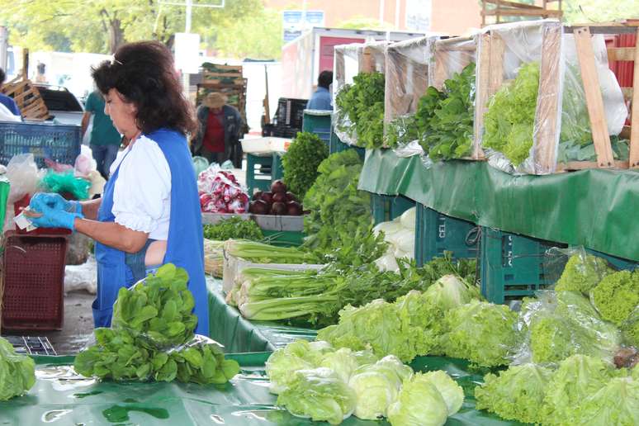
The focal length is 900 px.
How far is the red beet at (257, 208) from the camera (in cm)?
925.8
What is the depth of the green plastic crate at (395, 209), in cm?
721.5
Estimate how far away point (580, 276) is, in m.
3.996
